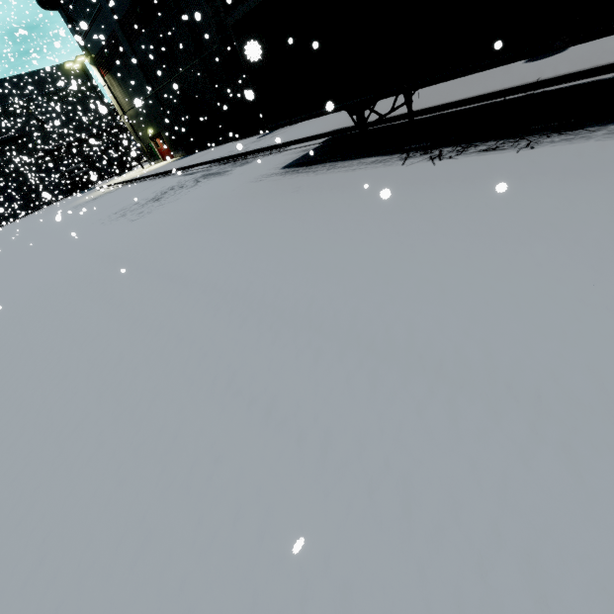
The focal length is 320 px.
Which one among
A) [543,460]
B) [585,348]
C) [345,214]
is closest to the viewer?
[543,460]

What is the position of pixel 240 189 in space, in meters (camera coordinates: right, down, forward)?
(-2.16, -3.83, 10.26)

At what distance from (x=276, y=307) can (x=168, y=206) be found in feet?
34.6

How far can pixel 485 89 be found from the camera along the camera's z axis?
8.24 meters

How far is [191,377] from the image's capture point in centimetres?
344

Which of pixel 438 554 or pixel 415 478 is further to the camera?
pixel 415 478

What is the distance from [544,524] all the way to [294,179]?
8786mm

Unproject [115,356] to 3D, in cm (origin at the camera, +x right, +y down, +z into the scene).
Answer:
(-264, 68, 435)

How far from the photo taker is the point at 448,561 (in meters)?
1.59

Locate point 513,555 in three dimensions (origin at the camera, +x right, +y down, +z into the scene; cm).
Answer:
(99, 119, 153)

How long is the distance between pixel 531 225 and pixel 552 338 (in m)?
1.74

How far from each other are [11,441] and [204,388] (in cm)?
247

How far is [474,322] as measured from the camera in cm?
272

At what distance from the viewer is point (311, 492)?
207 centimetres

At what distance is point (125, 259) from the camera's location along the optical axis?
27.1 feet

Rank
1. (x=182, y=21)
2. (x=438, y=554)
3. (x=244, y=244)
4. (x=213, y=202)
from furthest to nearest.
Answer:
(x=182, y=21) > (x=213, y=202) > (x=244, y=244) > (x=438, y=554)

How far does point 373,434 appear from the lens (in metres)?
2.23

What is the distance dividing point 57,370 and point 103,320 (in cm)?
112

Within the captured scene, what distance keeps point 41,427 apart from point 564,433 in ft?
16.2

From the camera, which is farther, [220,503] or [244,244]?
[244,244]

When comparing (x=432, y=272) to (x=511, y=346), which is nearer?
(x=511, y=346)

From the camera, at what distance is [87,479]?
2.80 meters

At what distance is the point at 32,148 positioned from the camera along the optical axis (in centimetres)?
4532
